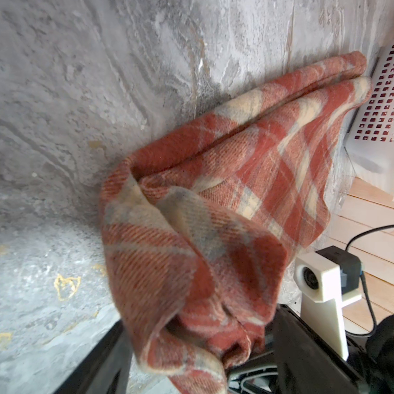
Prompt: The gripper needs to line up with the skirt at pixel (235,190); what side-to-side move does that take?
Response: Right by 2.7 centimetres

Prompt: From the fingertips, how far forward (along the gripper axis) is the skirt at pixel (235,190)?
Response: 10.6 centimetres

